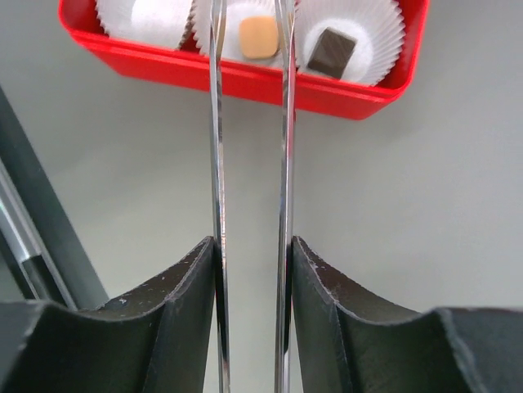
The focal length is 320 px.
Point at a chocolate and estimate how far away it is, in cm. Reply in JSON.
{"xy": [333, 51], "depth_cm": 22.1}
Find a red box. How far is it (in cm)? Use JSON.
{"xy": [184, 67], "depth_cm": 18.9}
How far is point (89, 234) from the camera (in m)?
0.242
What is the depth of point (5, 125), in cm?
24.1
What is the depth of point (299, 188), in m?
0.239
